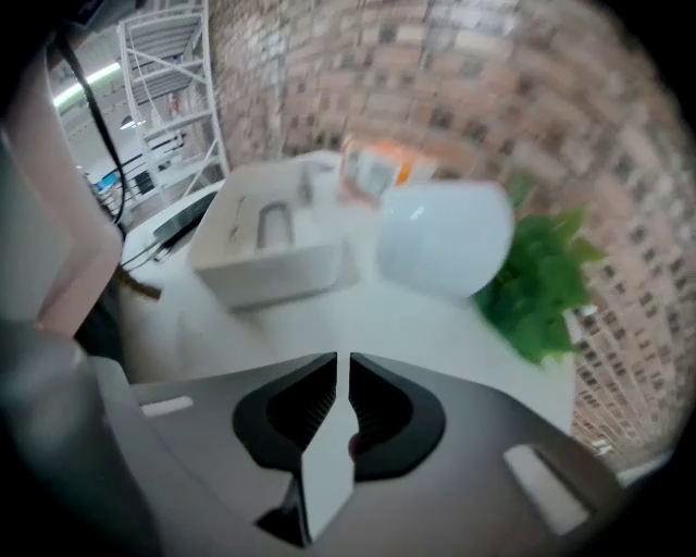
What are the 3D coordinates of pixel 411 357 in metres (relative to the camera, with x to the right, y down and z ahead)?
(0.055, 0.070, 0.124)

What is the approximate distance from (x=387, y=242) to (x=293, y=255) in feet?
0.258

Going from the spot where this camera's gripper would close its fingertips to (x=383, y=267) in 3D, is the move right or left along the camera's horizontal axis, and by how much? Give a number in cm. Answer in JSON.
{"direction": "right", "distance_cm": 4.2}

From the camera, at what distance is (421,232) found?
0.124 m

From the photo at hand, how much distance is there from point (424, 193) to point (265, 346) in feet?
0.596

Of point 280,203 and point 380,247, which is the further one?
point 280,203

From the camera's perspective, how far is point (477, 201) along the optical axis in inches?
4.06

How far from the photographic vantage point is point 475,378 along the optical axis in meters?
0.111

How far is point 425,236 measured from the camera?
0.124 m

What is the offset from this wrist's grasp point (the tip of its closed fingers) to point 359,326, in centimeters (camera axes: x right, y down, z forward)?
(1.8, -0.7, 3.2)

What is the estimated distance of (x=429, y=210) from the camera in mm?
118

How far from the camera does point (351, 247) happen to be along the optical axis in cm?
20.2

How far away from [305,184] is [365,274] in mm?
205

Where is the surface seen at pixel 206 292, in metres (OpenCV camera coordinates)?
(-0.147, 0.019, 0.141)

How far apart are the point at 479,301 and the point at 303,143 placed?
0.718 meters

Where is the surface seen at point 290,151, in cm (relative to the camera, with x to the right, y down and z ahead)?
(-23.7, -52.4, 58.9)

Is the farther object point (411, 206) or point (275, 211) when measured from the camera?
point (275, 211)

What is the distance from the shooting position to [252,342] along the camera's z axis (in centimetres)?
11.9

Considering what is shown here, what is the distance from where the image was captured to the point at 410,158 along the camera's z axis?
0.639 ft

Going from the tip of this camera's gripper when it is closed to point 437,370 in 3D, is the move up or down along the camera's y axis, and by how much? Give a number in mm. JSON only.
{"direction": "down", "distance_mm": 29}

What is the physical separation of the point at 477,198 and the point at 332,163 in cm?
43.9

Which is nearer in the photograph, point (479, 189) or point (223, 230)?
point (479, 189)

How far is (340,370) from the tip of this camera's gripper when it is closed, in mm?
32

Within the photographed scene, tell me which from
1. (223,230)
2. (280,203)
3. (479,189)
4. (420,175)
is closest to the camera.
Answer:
(479,189)

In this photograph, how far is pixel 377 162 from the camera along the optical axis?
229 mm

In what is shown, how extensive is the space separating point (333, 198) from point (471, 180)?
30.6cm

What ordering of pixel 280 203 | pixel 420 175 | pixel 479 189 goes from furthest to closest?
1. pixel 280 203
2. pixel 420 175
3. pixel 479 189
